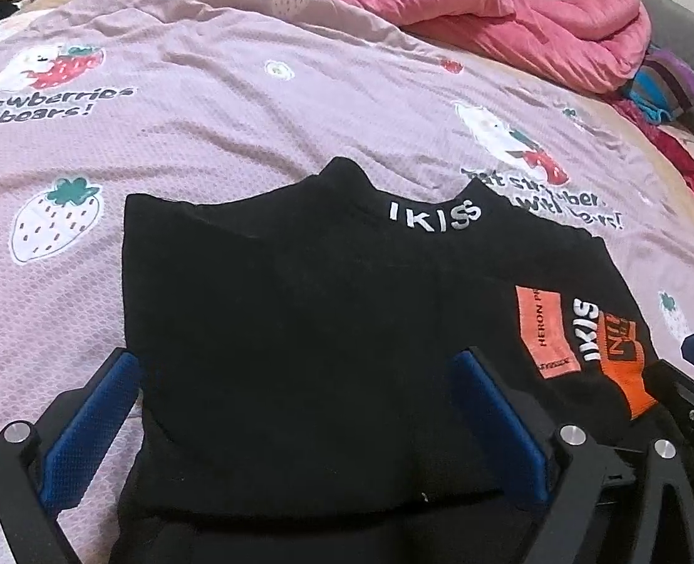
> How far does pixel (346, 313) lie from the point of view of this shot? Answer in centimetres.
19.7cm.
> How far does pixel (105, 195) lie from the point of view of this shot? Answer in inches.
8.3in.
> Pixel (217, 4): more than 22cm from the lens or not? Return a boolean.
True
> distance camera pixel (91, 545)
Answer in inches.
4.0in.
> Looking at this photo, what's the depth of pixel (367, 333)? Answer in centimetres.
19.3cm.
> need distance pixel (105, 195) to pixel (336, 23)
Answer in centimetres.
48.5cm.
